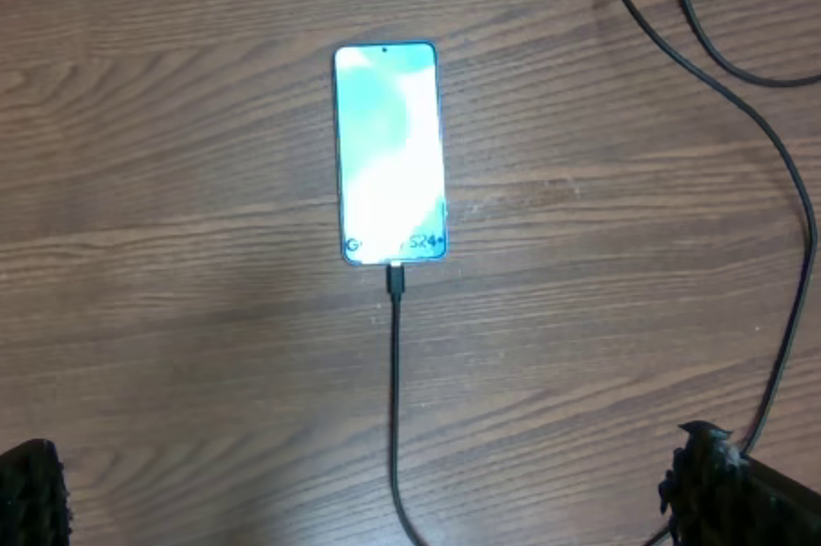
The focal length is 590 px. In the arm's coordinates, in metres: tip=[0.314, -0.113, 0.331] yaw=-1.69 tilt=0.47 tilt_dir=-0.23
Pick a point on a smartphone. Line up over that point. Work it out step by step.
Smartphone: at (390, 142)
Spot straight below the gripper: (321, 315)
Offset right in the picture: about 0.047 m
Offset up in the picture: about 0.126 m
Picture right, in the arm's axes = (cos(yaw), sin(yaw)) = (cos(-1.69), sin(-1.69)) = (-0.119, -0.993)
Picture up, in the arm's axes = (-sin(yaw), cos(yaw)) = (0.993, -0.119)
Move = offset right * picture right + offset up * picture up = 0.047 * (-0.119, -0.993) + 0.126 * (0.993, -0.119) = (0.120, -0.062) m
New position = tip + move = (0.314, -0.113) + (0.120, -0.062) = (0.434, -0.175) m
Length of the move = sqrt(0.120^2 + (-0.062)^2) = 0.135 m
Already lined up (within 0.02 m)? 0.135 >= 0.02, so no
